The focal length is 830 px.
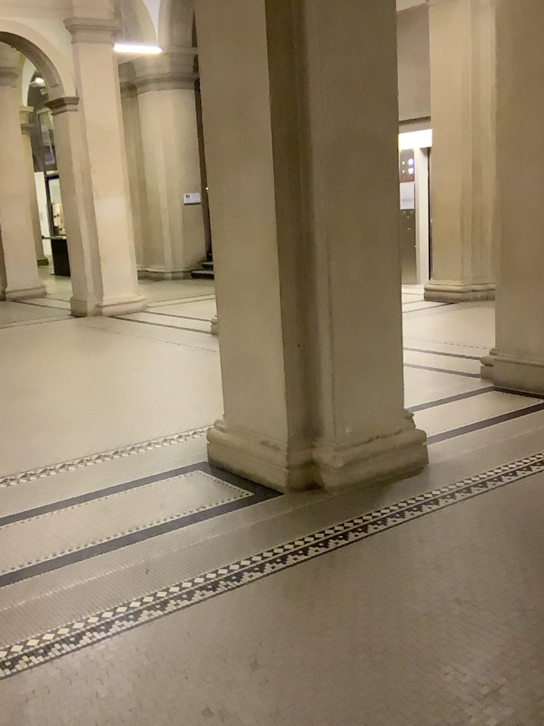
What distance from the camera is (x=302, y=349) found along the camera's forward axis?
4545 mm

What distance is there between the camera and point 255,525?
161 inches

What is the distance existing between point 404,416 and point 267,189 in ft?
5.04

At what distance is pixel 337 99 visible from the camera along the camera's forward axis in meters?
4.33

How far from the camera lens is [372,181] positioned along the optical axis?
14.6 ft

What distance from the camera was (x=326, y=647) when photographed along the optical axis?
2954mm

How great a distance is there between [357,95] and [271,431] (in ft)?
6.04

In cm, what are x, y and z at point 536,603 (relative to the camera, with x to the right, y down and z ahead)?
(99, 90, 316)

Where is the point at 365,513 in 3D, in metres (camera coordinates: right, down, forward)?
(0.46, 0.75, 4.15)

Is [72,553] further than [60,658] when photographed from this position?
Yes

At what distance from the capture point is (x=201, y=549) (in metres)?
3.84

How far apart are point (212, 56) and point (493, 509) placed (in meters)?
2.73

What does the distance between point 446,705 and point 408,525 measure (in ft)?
4.68

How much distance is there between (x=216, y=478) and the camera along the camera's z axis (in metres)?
4.85

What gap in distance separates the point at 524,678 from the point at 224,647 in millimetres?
1020

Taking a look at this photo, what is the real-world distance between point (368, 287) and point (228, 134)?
1114mm

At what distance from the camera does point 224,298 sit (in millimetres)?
4779

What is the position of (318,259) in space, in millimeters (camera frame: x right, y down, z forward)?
(245, -548, 4442)

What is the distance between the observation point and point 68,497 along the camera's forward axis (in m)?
4.62
